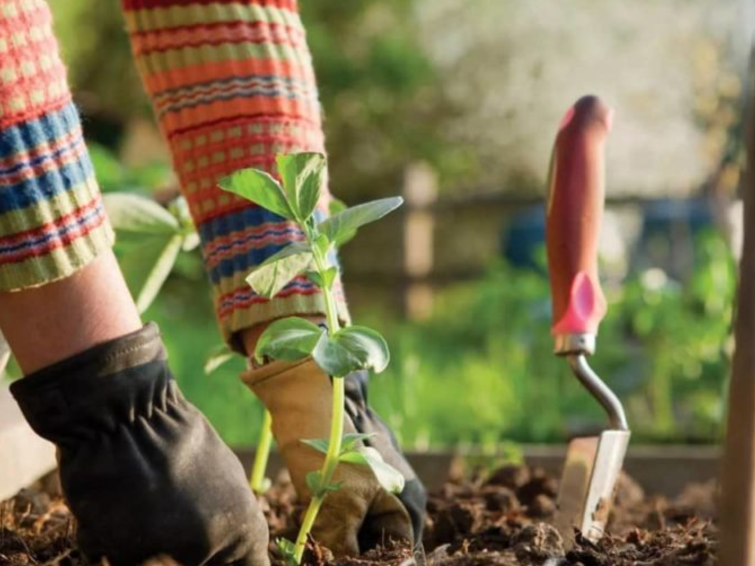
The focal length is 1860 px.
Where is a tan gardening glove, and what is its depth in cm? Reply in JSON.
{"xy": [312, 421], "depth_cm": 107.2}
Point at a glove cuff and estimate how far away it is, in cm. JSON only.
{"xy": [96, 384], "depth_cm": 92.5}
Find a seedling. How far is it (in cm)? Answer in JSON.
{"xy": [308, 333], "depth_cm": 96.3}
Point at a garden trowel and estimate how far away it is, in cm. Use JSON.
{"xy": [582, 309], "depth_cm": 112.4}
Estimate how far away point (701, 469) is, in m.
1.575
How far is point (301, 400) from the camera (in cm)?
107.5
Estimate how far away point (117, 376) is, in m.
0.928
